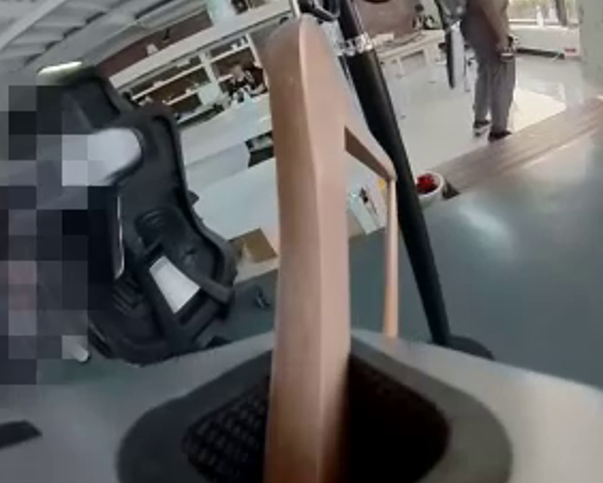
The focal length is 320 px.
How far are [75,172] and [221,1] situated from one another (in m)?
1.265

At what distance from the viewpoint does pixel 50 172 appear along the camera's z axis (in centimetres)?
14.6

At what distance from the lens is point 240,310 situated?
1535mm

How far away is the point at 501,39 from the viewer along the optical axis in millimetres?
1729

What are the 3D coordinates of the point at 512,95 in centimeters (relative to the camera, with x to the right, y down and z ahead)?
(161.7, -105.8, 199.6)

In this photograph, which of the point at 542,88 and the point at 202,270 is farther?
the point at 542,88

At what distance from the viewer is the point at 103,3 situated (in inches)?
50.37

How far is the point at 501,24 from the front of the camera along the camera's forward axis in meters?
1.676

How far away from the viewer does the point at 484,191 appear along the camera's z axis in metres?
1.581

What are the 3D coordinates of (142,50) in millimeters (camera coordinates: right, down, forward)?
(-2667, -3002, 4364)

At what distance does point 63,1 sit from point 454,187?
223.3 cm

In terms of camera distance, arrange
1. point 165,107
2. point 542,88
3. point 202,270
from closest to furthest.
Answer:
point 165,107
point 202,270
point 542,88

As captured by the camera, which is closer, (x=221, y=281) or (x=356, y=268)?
(x=221, y=281)

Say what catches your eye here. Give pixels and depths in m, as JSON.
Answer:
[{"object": "rack", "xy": [349, 39], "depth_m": 0.403}]

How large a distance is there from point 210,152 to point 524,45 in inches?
183.10

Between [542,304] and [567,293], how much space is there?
104mm

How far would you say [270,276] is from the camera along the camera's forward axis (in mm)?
1689

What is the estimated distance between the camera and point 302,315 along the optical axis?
0.083 meters
